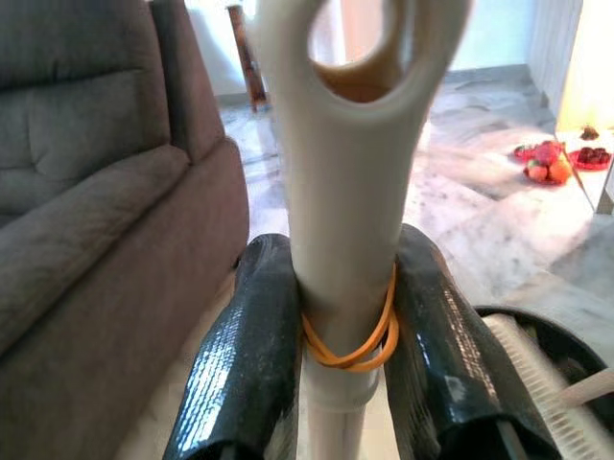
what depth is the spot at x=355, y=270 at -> around 6.9cm
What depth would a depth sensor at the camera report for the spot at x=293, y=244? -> around 7.3cm
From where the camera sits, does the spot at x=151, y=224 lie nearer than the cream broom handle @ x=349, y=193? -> no
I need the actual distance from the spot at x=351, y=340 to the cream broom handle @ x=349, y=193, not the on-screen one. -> around 3.5cm
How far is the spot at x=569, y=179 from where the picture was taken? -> around 139.5cm
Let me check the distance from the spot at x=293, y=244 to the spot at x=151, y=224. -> around 82.6cm
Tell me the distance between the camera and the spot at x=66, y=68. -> around 84.0cm
